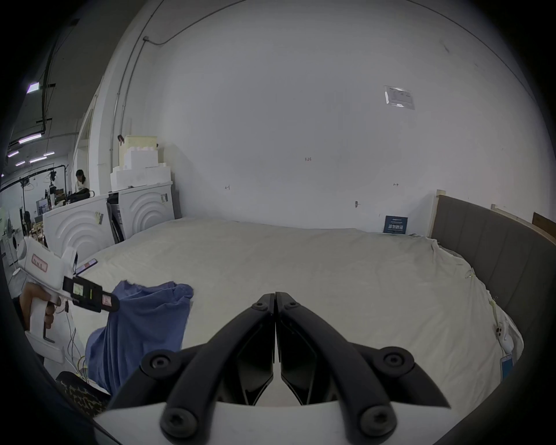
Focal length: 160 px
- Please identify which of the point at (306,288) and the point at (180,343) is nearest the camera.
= point at (180,343)
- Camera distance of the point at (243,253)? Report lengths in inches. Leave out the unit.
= 28.4
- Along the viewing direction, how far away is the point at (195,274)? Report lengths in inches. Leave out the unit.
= 21.7
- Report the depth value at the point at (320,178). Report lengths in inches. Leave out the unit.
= 41.6
